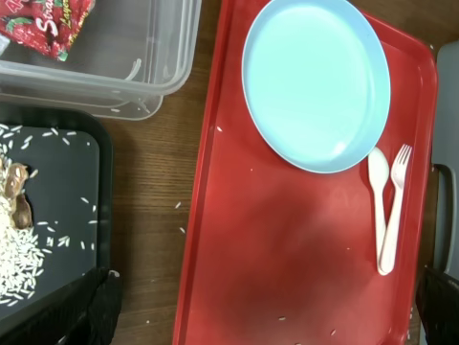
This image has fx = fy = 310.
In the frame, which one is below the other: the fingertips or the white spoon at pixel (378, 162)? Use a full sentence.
The fingertips appear below the white spoon at pixel (378, 162) in the frame.
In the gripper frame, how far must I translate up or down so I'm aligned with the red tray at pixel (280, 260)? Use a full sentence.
The up/down move of the end effector in its own frame that lines it up with the red tray at pixel (280, 260) is 0.149 m down.
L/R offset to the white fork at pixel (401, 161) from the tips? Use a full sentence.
To line the gripper up with the white fork, it needs to move 0.166 m right.
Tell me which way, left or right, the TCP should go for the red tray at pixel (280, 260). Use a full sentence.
From the hand's current position, the red tray is to the right.
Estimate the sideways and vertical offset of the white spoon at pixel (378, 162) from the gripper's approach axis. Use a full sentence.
The in-plane displacement from the gripper axis to the white spoon at pixel (378, 162) amounts to 0.130 m right and 0.078 m down.
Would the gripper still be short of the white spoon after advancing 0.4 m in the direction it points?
No
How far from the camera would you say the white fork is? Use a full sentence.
The white fork lies at roughly 0.388 m from the camera.
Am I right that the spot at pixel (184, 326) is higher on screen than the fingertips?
No.
